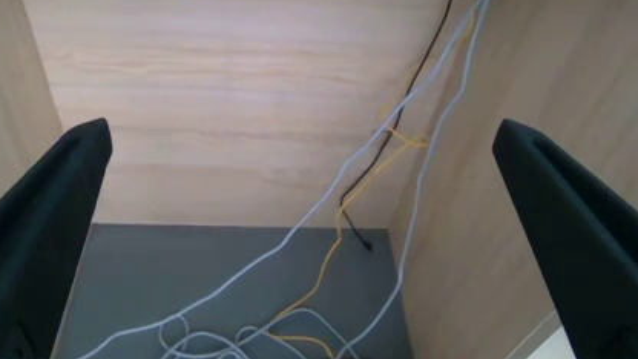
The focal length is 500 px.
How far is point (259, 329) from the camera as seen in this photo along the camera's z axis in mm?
1133

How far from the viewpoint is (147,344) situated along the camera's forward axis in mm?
1077

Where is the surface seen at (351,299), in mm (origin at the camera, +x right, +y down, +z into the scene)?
(73, 269, 1201)

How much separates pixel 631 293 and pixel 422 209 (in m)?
1.03

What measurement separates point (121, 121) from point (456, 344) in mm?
745

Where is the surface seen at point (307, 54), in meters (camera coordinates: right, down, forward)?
(-0.019, -0.219, 0.923)

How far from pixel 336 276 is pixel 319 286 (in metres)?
0.05

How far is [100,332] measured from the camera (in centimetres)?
107.5

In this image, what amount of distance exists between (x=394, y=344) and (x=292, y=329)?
0.725ft

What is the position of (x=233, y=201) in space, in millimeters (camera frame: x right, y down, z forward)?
(-195, 53, 1209)

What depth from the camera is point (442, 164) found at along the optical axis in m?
1.01

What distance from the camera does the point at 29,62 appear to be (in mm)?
828

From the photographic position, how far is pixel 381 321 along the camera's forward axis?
1.18 metres

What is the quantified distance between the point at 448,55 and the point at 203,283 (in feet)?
2.31

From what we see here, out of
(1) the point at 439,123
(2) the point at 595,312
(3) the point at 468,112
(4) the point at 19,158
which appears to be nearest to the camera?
(2) the point at 595,312

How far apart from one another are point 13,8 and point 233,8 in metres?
0.34

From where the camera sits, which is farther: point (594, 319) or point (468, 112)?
point (468, 112)

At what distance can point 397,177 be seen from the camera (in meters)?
1.17

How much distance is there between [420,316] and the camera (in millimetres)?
1123

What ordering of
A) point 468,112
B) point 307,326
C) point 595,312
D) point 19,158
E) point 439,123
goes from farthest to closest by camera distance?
point 307,326
point 439,123
point 468,112
point 19,158
point 595,312

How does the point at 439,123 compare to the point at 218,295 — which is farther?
the point at 218,295

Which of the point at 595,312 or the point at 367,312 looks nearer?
the point at 595,312

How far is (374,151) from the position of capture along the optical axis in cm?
111.0
